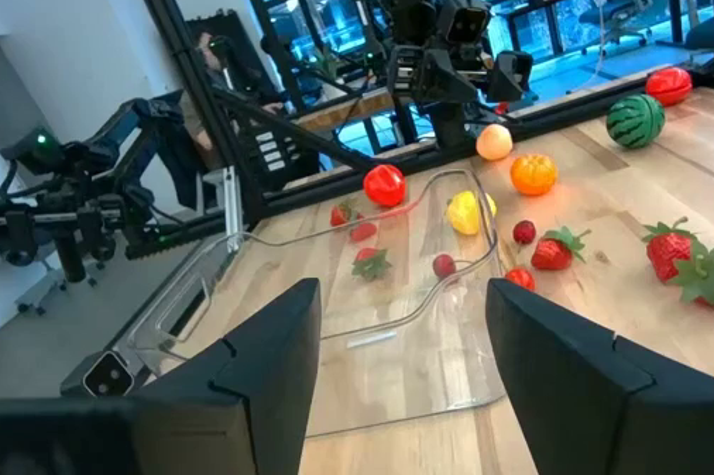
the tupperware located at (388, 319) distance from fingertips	12.3 inches
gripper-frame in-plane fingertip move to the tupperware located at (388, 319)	0.2 inches right, then 6.8 inches down
